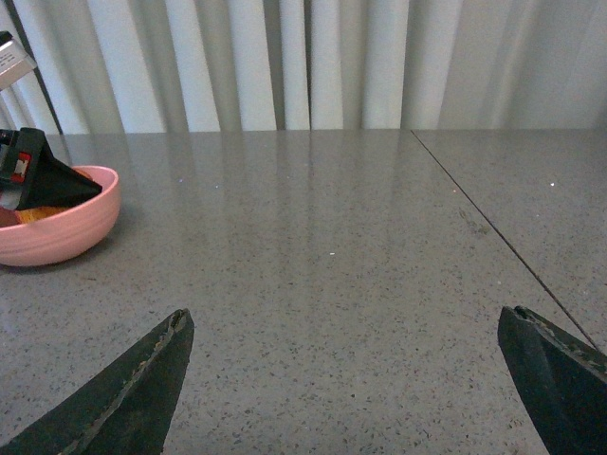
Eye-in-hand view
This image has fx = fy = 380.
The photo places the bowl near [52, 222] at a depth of 28cm.
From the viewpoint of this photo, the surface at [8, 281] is 32cm away.
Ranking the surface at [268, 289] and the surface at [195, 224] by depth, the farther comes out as the surface at [195, 224].
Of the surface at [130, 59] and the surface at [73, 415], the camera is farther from the surface at [130, 59].
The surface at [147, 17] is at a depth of 63cm.
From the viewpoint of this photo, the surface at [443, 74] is 68cm away.
